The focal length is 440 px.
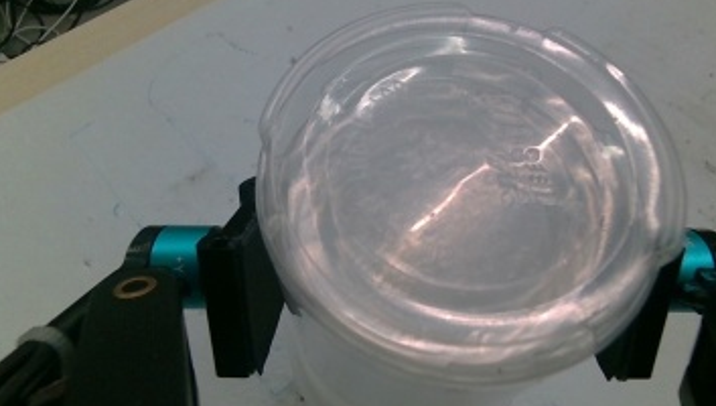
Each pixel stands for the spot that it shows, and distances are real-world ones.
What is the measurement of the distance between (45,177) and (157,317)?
0.866 feet

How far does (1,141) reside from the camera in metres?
0.288

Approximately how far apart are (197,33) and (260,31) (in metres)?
0.046

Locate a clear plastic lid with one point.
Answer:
(471, 167)

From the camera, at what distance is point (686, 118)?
0.926 ft

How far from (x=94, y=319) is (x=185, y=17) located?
32.8 centimetres

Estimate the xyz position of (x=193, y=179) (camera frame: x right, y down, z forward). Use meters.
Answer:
(-0.099, -0.014, 0.271)

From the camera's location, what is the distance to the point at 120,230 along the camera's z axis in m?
0.257

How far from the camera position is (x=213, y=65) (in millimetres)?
314

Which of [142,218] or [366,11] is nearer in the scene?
[142,218]

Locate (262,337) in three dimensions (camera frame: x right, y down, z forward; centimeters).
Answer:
(-2.0, 2.8, 9.2)

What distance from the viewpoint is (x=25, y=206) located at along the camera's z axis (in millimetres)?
266

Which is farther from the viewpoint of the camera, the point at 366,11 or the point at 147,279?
the point at 366,11

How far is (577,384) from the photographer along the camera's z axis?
211 millimetres

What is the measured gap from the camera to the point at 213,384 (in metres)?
0.217

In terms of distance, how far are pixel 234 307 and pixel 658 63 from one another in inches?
13.67

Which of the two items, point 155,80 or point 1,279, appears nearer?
point 1,279

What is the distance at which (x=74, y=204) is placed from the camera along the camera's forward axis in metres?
0.266
